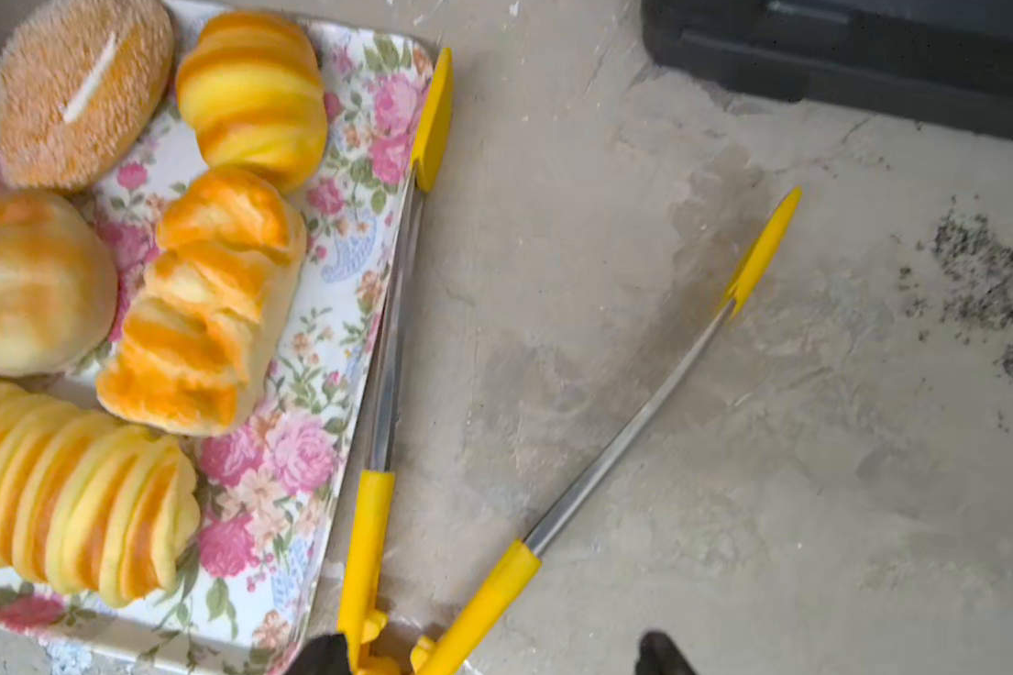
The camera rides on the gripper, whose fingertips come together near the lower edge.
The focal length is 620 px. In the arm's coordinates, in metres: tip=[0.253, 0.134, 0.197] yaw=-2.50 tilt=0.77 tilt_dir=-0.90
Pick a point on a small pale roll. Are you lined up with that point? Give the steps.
Small pale roll: pixel (86, 60)
Going straight down, the gripper lands at: (495, 582)
Gap right in the picture ≈ -0.197 m
Gap up in the picture ≈ 0.214 m
Picture right, in the arm's axes = (cos(yaw), sin(yaw)) = (cos(-2.50), sin(-2.50)) = (-0.801, -0.598)
Picture up, in the arm's axes = (-sin(yaw), cos(yaw)) = (0.598, -0.801)
Move = gap right × picture right + gap up × picture up = -0.197 × (-0.801, -0.598) + 0.214 × (0.598, -0.801) = (0.286, -0.054) m
New position = tip + move = (0.253, 0.134) + (0.286, -0.054) = (0.539, 0.080) m
Length of the move = √(0.286² + (-0.054)²) = 0.291 m
Lined up (within 0.02 m)? 0.291 ≥ 0.02, so no
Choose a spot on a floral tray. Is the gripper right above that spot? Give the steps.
Floral tray: pixel (221, 626)
Going straight down, the gripper lands at: (495, 582)
Gap right in the picture ≈ -0.121 m
Gap up in the picture ≈ -0.020 m
Picture right, in the arm's axes = (cos(yaw), sin(yaw)) = (cos(-2.50), sin(-2.50)) = (-0.801, -0.598)
Picture up, in the arm's axes = (-sin(yaw), cos(yaw)) = (0.598, -0.801)
Move = gap right × picture right + gap up × picture up = -0.121 × (-0.801, -0.598) + (-0.020) × (0.598, -0.801) = (0.085, 0.088) m
New position = tip + move = (0.253, 0.134) + (0.085, 0.088) = (0.338, 0.222) m
Length of the move = √(0.085² + 0.088²) = 0.122 m
Lined up (within 0.02 m)? 0.122 ≥ 0.02, so no
